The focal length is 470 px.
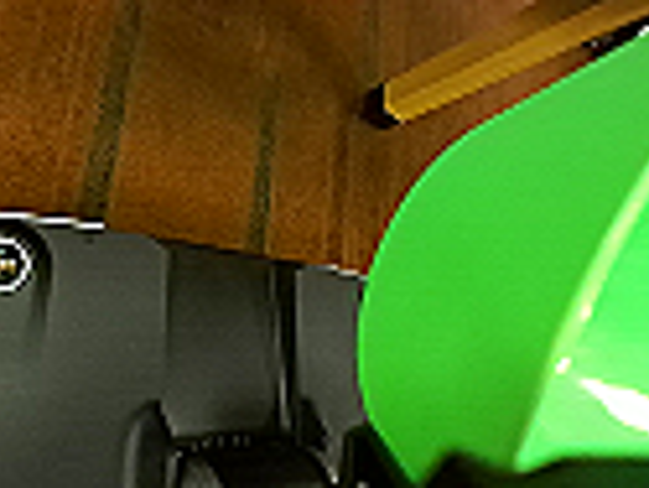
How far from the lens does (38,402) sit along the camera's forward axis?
1.441 ft

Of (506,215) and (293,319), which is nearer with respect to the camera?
(506,215)

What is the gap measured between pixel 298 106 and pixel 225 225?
14.13 inches

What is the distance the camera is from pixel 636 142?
88 mm

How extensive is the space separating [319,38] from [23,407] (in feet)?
3.387

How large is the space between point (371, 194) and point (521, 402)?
115.0 cm

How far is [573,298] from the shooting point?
3.33 inches

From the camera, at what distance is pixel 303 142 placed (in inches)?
43.23

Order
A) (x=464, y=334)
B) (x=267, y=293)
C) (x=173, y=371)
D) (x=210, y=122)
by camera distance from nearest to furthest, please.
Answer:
(x=464, y=334), (x=173, y=371), (x=267, y=293), (x=210, y=122)

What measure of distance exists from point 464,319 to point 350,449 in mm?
51

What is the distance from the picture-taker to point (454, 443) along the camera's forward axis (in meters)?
0.101

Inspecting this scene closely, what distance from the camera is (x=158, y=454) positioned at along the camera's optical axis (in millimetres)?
475

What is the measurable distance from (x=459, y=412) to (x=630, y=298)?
99 mm

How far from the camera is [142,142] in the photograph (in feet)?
2.759

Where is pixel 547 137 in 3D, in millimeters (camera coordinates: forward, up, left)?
(109, 24, -50)

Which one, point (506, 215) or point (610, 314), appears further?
point (610, 314)

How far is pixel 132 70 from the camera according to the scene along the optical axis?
33.23 inches

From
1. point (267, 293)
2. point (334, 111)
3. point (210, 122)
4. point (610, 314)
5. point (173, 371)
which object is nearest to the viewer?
point (610, 314)

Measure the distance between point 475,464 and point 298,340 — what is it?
58.6 cm

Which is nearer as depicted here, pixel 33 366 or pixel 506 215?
pixel 506 215

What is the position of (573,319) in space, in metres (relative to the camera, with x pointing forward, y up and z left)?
(0.084, -0.013, -0.043)

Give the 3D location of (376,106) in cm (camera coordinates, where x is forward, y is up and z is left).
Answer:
(128.4, 37.3, -13.9)

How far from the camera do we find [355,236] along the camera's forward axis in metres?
1.173
